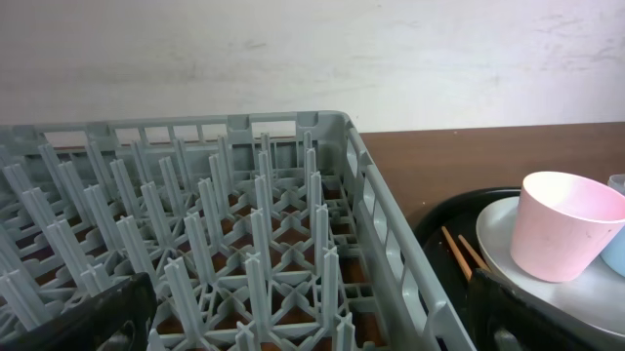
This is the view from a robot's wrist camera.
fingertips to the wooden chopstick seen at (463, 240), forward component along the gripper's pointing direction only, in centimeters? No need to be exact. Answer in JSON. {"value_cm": 22}
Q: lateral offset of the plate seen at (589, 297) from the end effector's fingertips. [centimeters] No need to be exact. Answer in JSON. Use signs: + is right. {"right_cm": 25}
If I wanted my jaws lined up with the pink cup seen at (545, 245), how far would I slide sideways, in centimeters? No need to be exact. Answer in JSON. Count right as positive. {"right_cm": 21}
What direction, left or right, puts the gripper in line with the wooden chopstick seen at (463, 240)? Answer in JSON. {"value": "right"}
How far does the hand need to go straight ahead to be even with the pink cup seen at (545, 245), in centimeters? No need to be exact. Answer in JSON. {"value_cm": 15}
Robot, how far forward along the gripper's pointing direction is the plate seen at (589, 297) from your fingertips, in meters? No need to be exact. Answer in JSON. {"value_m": 0.14}
